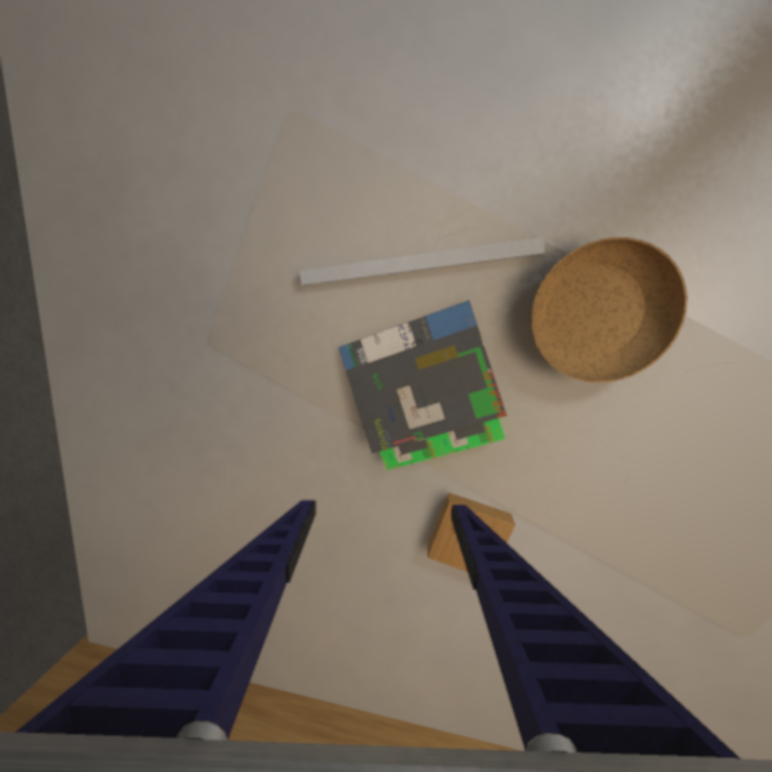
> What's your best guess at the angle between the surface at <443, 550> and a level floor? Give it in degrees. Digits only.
0
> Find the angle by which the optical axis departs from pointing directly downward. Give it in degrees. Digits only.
16
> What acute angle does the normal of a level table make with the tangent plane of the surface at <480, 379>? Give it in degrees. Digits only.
79
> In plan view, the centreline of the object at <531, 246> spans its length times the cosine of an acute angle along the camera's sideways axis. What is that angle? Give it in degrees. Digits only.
6
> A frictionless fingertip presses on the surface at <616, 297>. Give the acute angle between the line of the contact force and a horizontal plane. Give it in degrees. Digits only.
90
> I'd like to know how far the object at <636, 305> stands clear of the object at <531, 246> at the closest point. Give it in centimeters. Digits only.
1.6
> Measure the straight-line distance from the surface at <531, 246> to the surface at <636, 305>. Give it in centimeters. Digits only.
9.9
